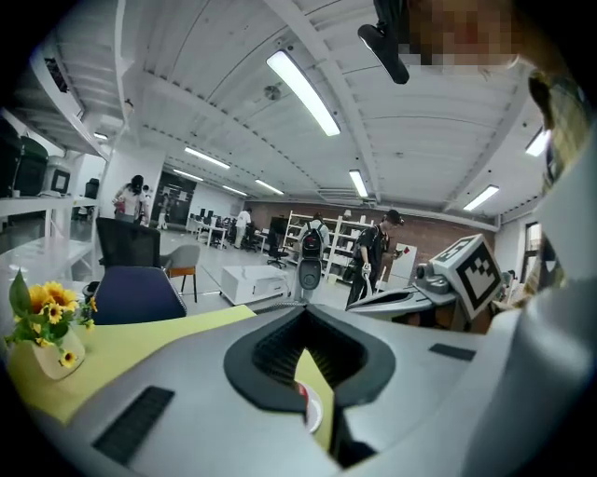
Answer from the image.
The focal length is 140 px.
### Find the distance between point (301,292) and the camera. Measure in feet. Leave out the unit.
7.3

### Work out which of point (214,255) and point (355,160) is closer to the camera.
point (355,160)

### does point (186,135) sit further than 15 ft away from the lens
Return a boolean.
false

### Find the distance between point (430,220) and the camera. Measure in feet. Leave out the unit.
11.2

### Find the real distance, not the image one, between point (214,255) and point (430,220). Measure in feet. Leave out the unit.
21.4

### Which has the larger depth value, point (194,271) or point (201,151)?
point (201,151)

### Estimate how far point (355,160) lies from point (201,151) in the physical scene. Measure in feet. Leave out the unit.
13.8

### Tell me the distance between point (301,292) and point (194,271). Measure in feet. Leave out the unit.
5.2

